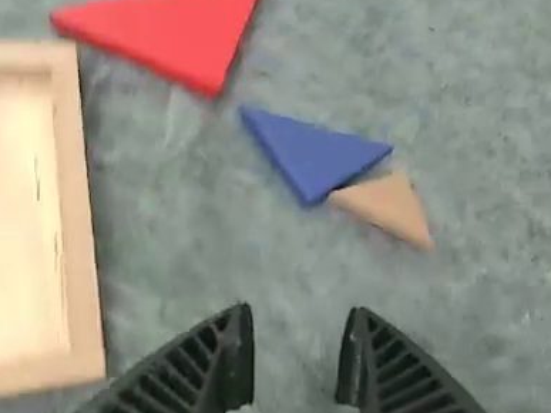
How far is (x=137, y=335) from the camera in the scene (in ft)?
0.751

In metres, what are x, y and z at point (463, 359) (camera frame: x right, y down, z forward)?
(0.075, 0.061, 0.256)

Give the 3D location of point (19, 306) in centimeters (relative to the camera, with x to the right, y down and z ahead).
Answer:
(-8.6, 3.4, 22.0)

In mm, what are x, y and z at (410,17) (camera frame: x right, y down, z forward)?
(65, -91, 311)

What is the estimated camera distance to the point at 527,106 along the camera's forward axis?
1.017 feet

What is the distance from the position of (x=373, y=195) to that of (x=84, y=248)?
117mm

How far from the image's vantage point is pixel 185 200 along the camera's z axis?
25.1cm

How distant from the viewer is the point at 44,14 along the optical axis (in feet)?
0.859

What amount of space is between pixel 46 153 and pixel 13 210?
0.025 meters

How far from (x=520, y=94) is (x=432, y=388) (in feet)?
0.787

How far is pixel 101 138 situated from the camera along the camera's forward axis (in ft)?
0.821

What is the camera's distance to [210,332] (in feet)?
0.387

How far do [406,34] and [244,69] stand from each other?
0.084 m

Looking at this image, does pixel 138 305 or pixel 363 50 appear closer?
pixel 138 305

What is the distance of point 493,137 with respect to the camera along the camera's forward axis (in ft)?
0.978

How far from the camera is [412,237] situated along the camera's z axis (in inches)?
10.46

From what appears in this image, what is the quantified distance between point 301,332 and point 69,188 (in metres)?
0.100

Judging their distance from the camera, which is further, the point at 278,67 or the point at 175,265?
the point at 278,67

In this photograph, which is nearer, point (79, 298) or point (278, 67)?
point (79, 298)

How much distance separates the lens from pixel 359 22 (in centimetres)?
30.2

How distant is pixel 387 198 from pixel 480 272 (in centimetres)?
5.1
